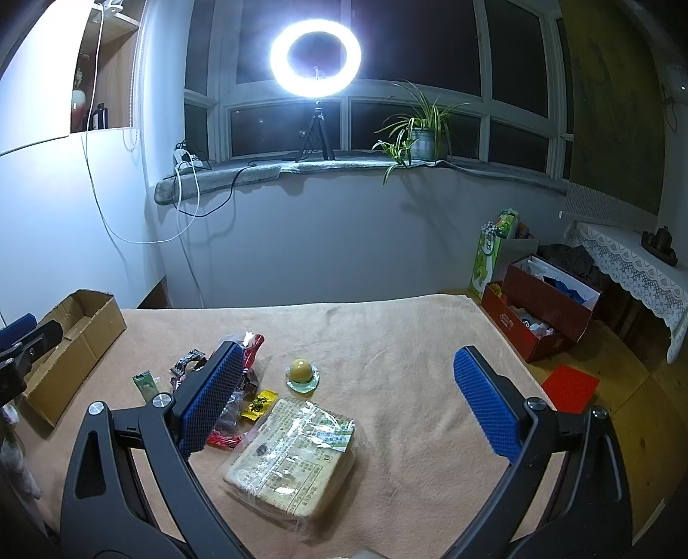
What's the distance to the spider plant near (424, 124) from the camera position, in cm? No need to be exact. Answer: The camera is 63 centimetres from the spider plant near (424, 124).
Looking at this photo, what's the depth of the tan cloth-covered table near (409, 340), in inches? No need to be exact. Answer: It's about 14 inches away.
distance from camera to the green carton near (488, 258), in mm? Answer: Roughly 784 millimetres from the viewpoint.
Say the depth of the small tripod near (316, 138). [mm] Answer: Roughly 732 millimetres from the viewpoint.
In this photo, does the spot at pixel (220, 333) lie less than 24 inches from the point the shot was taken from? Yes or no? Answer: yes
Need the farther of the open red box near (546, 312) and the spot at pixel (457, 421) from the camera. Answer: The open red box near (546, 312), by depth.
